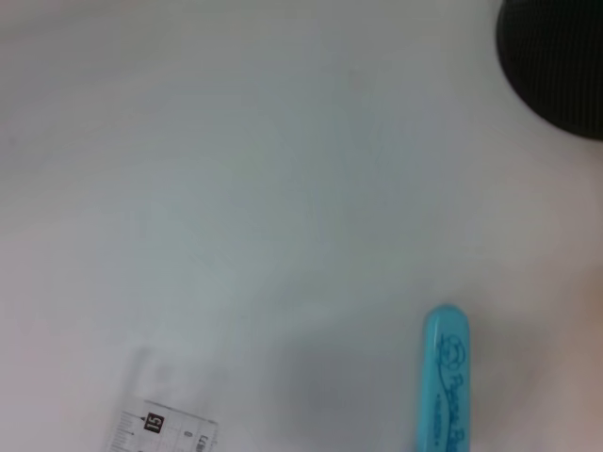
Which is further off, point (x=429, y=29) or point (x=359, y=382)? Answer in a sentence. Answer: That would be point (x=429, y=29).
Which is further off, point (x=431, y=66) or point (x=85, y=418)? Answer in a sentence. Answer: That would be point (x=431, y=66).
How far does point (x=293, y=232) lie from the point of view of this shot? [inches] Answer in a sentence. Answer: It's 8.0 inches away.
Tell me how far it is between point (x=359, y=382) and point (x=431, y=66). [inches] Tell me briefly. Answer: ~4.7 inches
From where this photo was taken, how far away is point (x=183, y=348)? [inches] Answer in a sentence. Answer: The depth is 7.5 inches.
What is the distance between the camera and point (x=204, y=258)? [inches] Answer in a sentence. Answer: It's 7.8 inches away.
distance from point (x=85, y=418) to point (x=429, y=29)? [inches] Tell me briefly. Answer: Somewhere around 7.3 inches.
